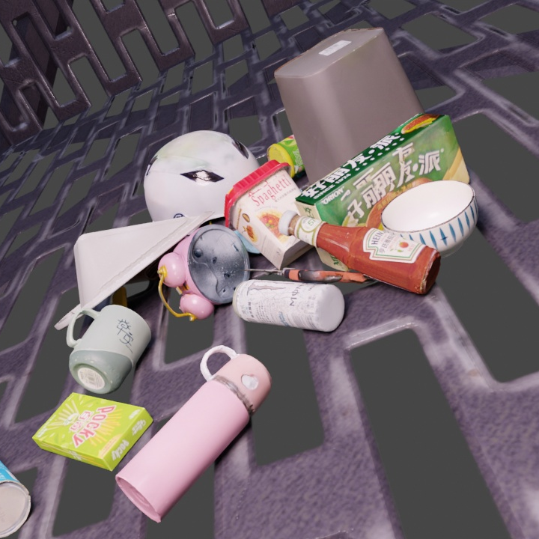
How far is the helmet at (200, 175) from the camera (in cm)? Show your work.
Edge pixels: (147, 166), (259, 165)
Physical size across the view ≈ 21.9 cm
Size in the image = √((259 - 147)² + (166 - 165)²) = 112 px
Focal length ≈ 690 px
Depth = focal length · physical size / size in the image = 690 · 21.9 / 112 = 134.9 cm
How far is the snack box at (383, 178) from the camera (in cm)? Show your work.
Edge pixels: (300, 213), (454, 131)
Physical size across the view ≈ 24.4 cm
Size in the image = √((454 - 300)² + (213 - 131)²) = 174 px
Depth = focal length · physical size / size in the image = 690 · 24.4 / 174 = 96.8 cm
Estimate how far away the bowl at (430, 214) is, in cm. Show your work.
Edge pixels: (381, 217), (478, 217)
Physical size across the view ≈ 12.3 cm
Size in the image = 478 - 381 = 97 px
Depth = focal length · physical size / size in the image = 690 · 12.3 / 97 = 87.5 cm
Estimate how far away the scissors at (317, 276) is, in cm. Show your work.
Edge pixels: (248, 271), (371, 278)
Physical size across the view ≈ 16.6 cm
Size in the image = √((371 - 248)² + (278 - 271)²) = 123 px
Depth = focal length · physical size / size in the image = 690 · 16.6 / 123 = 93.1 cm
